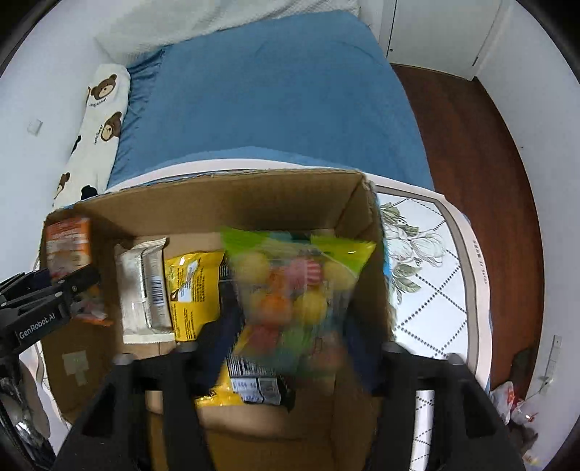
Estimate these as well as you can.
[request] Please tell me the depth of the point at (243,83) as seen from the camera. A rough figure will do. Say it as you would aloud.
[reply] Fifty-eight centimetres
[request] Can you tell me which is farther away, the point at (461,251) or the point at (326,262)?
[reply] The point at (461,251)
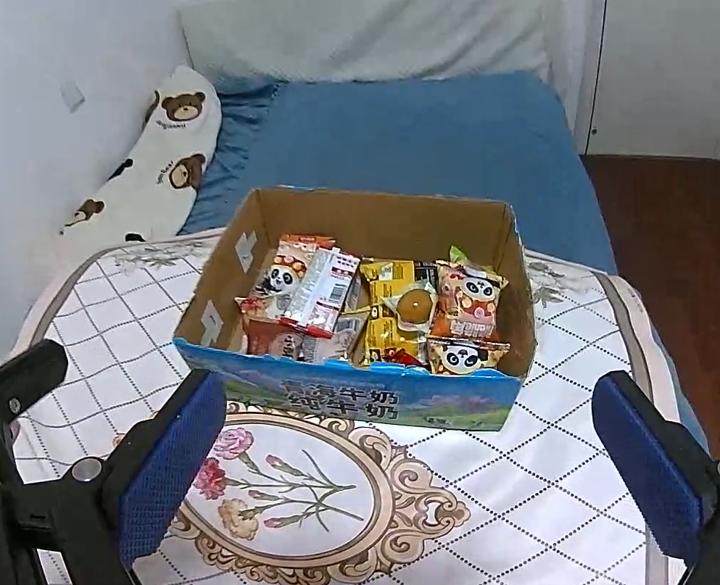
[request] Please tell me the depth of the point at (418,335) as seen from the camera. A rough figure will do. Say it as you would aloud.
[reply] Forty-four centimetres
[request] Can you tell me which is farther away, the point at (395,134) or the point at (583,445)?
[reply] The point at (395,134)
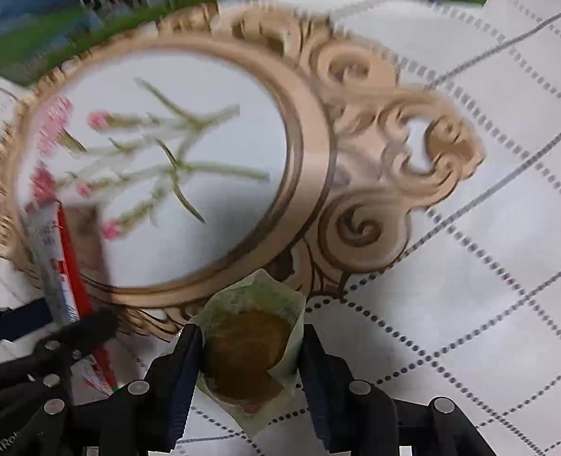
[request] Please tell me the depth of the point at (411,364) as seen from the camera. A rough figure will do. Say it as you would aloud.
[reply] Thirteen centimetres
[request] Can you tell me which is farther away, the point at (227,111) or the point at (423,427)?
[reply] The point at (227,111)
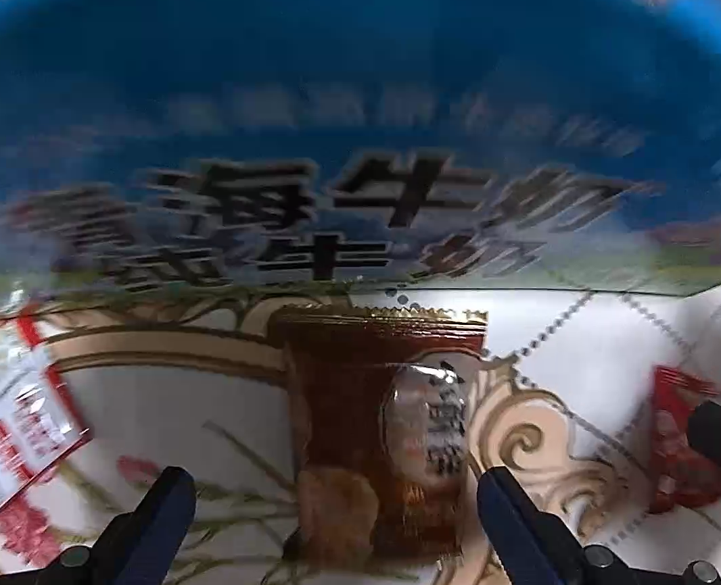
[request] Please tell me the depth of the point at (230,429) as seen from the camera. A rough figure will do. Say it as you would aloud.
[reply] Fourteen centimetres
